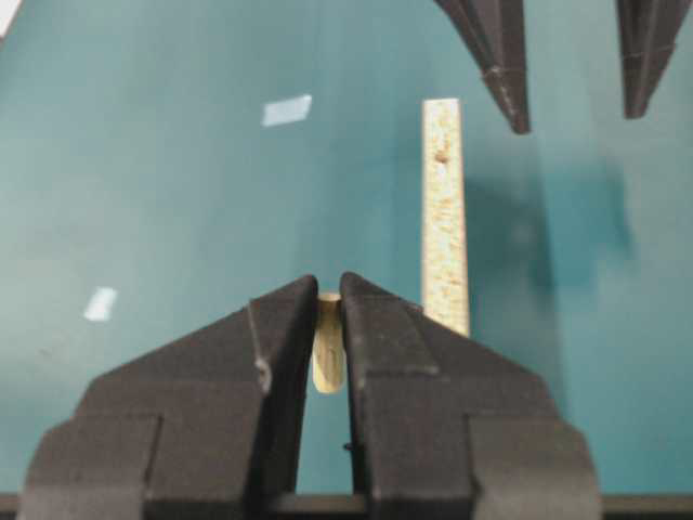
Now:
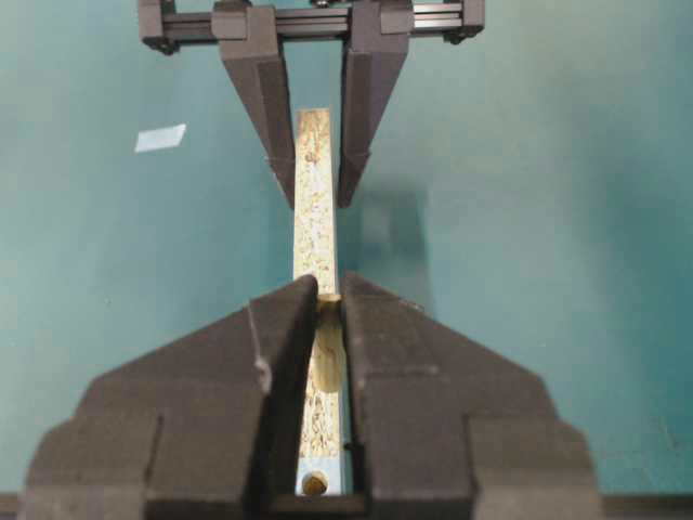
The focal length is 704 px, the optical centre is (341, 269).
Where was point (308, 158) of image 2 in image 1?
[437, 158]
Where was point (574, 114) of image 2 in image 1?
out of view
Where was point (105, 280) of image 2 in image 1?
[243, 267]
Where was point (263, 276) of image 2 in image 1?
[391, 267]
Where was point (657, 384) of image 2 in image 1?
out of view
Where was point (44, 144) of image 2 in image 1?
[178, 118]
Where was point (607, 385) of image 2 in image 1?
out of view
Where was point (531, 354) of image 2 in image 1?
[661, 363]
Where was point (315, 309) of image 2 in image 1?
on the gripper
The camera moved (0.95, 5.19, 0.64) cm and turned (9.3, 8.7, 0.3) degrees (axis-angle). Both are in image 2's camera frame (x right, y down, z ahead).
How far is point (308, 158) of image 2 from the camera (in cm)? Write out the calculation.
Same point in image 1: (437, 158)
Lens distortion: small
Corrected for the turn = (437, 158) rotated by (-9.3, -8.7, -0.3) degrees = (329, 274)
Parallax in y = 274 - 158 = 116 px
Pixels from centre = 274 - 269 = 5 px
Depth = (focal length * move down - pixels from centre * move ahead) / parallax = (704 * 5.19 - 5 * 0.64) / 116 = (3653.76 - 3.2) / 116 = 3650.56 / 116 = 31.5 cm
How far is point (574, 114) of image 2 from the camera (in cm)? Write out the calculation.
Same point in image 1: out of view, so can't triangulate
Estimated depth ~ 41.8 cm
